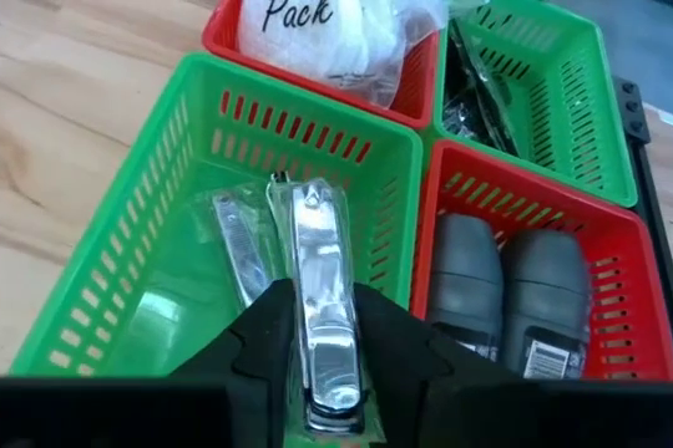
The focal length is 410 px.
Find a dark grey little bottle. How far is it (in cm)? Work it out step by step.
Position in the image: (547, 278)
Endpoints: (505, 304), (590, 304)
Apparent size = 590 - 505 = 85 px
Physical size ~ 3.9 cm
Distance = focal length * physical size / apparent size = 410 * 3.9 / 85 = 18.8 cm
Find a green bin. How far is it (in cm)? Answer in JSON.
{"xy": [143, 300], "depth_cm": 18.2}
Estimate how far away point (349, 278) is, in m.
0.10
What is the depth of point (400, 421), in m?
0.07
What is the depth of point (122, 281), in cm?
16.2
